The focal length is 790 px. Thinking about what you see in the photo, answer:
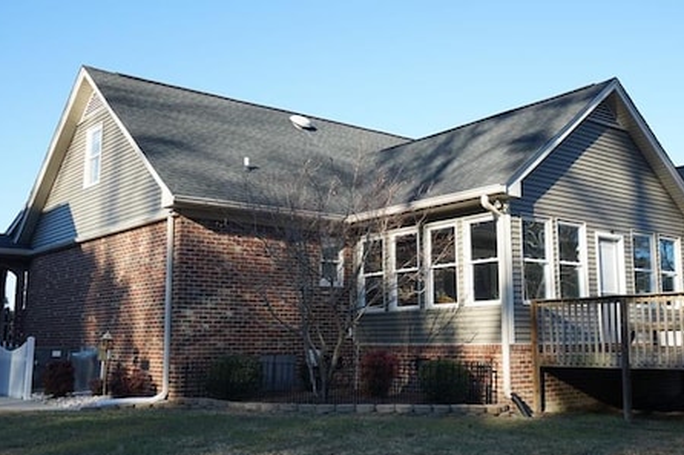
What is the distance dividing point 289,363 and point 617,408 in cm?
630

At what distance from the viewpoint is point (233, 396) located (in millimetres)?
13592

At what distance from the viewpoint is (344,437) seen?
32.9 feet

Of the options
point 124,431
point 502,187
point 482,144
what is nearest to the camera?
point 124,431

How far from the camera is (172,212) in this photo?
14.2 metres

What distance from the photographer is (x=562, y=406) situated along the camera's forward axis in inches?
548

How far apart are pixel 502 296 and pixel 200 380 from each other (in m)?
5.51

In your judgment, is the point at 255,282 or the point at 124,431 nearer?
the point at 124,431

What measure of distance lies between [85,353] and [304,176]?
18.3ft

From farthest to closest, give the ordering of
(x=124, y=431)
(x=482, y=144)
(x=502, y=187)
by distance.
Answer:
(x=482, y=144) > (x=502, y=187) > (x=124, y=431)

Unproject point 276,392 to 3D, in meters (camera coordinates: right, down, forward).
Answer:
(-1.17, 3.00, 14.49)

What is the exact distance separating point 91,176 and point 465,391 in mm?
10032

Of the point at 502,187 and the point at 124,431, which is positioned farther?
the point at 502,187

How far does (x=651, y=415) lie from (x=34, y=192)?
1507 cm

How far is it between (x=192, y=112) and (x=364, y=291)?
631cm

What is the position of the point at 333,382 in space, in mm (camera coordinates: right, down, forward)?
(-158, 3023, 15513)

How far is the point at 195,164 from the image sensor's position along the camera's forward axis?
15.2 meters

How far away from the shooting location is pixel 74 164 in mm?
19131

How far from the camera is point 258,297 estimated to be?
49.4 feet

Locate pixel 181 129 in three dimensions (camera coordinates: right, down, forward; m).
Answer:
(-3.37, -2.07, 16.89)

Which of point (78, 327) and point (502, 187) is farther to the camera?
point (78, 327)

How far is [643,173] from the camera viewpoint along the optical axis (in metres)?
16.9

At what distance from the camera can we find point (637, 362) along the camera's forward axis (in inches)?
474
